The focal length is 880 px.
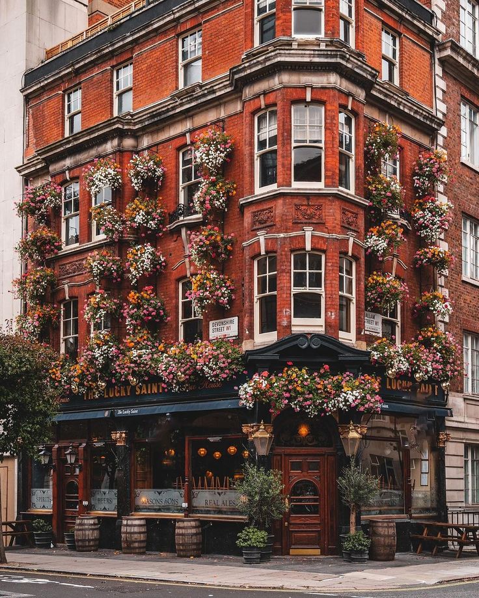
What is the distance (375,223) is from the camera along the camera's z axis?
23.5m

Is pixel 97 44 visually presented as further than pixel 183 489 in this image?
Yes

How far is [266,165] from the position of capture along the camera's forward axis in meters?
22.5

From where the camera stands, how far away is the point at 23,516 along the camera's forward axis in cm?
2841

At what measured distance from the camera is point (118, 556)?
23.1m

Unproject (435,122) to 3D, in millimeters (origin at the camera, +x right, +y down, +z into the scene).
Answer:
(5808, -5238, 26172)

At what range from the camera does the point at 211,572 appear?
19.0m

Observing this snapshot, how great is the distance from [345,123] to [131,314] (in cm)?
787

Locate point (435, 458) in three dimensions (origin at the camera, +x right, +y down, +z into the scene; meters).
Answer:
(5.55, 4.51, 24.92)

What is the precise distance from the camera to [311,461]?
21578mm

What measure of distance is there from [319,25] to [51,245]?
1149 cm

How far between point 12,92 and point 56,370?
38.3ft

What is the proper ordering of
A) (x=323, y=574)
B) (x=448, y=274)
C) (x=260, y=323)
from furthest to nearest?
1. (x=448, y=274)
2. (x=260, y=323)
3. (x=323, y=574)

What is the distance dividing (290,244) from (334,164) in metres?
2.33

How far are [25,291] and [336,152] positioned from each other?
12.0 m

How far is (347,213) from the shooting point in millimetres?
22188

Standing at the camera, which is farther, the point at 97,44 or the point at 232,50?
the point at 97,44

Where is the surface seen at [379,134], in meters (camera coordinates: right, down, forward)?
(3.71, -4.35, 23.28)

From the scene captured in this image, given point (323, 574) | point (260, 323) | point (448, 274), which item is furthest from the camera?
point (448, 274)

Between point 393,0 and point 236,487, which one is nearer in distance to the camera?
point 236,487

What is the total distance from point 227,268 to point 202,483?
5709 mm

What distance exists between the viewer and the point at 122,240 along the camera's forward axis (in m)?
26.2

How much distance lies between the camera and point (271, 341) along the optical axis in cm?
2142
